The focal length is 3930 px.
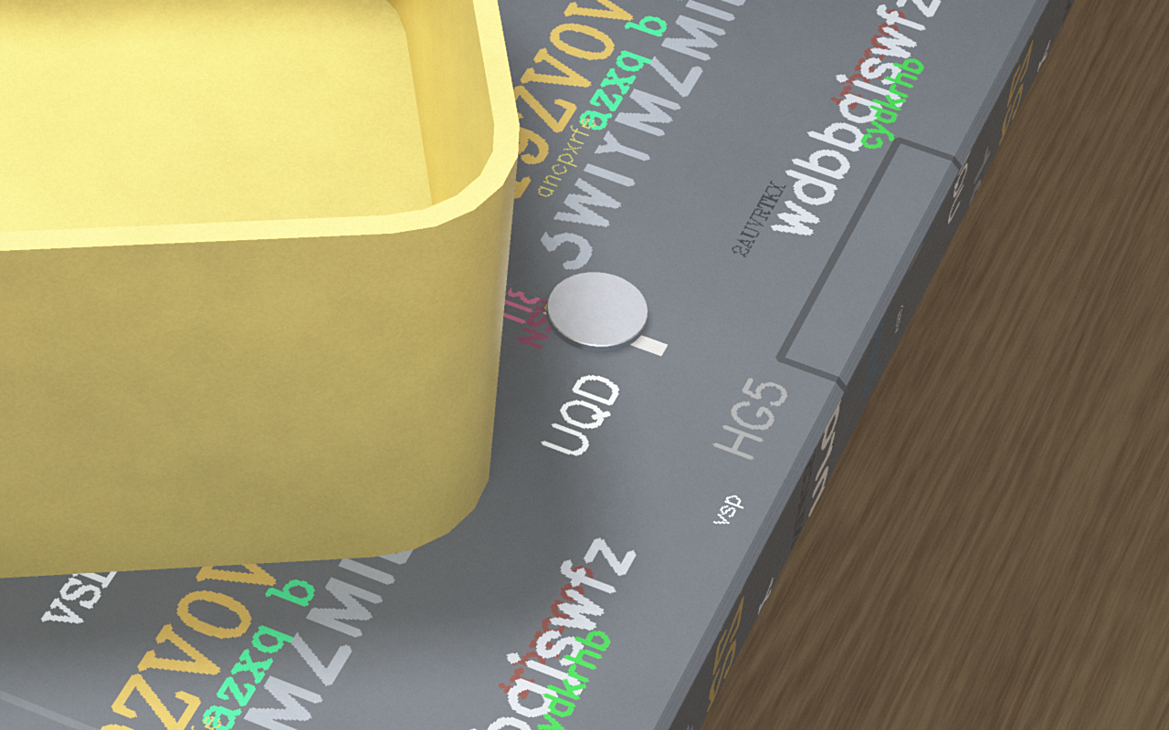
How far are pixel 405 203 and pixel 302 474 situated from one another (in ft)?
0.307

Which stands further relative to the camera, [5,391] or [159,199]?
[159,199]

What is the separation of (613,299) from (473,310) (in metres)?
0.085

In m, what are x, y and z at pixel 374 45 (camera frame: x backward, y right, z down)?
(-0.800, -0.043, -0.065)

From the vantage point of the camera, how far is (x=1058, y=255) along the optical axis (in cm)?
166.3

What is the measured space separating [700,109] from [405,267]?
15.5 centimetres

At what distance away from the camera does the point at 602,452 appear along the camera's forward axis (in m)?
0.734

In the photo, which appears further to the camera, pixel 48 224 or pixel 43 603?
pixel 48 224

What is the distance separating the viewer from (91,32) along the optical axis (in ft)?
2.611

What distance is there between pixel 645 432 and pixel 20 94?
147mm

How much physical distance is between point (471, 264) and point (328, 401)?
3.7cm

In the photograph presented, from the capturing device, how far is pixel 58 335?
65.8cm

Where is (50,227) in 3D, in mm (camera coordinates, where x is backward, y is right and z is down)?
(-758, -103, -27)

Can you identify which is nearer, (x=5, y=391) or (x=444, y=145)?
(x=5, y=391)

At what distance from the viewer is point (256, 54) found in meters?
0.795

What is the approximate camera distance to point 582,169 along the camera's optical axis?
784 mm

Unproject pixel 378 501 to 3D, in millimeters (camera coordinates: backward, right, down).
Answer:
(-701, -37, 24)

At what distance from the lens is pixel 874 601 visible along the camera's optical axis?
5.010ft

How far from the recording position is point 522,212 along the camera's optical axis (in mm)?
775

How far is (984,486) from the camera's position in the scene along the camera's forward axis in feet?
5.157

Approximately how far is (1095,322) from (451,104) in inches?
36.98
